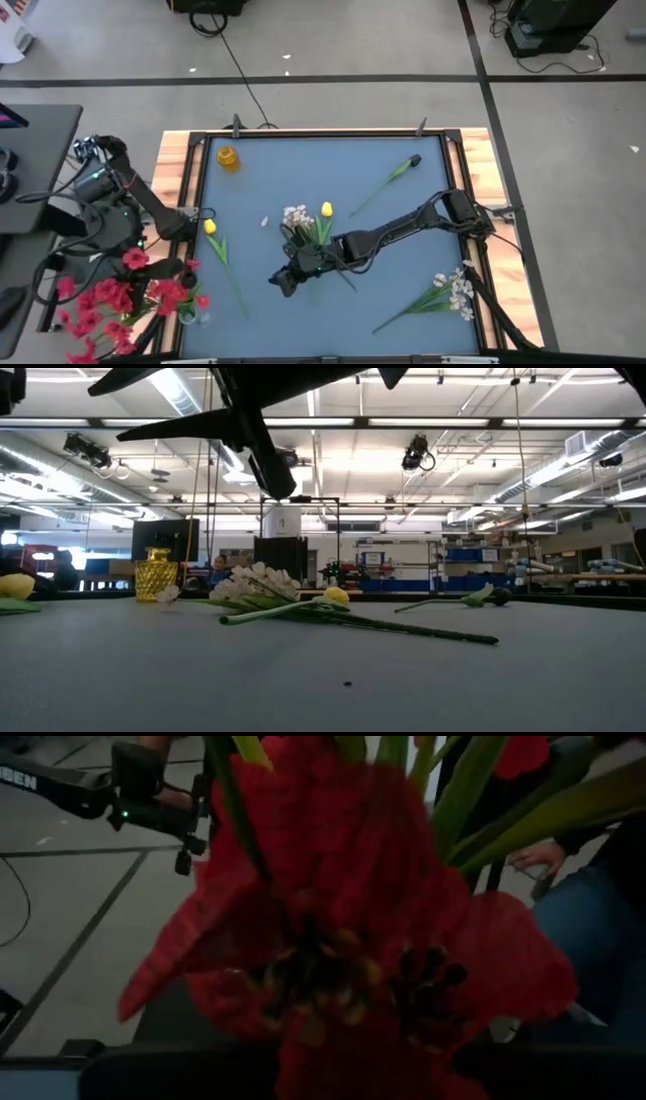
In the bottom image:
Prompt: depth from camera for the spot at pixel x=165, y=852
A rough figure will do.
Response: It's 247 cm away.

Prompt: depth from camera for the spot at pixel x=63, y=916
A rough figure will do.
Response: It's 205 cm away.

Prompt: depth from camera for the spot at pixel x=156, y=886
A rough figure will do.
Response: It's 219 cm away.

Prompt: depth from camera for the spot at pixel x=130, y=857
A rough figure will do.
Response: It's 247 cm away.

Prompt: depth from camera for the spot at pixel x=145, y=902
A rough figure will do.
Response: It's 208 cm away.

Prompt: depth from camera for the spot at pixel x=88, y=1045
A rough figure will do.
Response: It's 44 cm away.

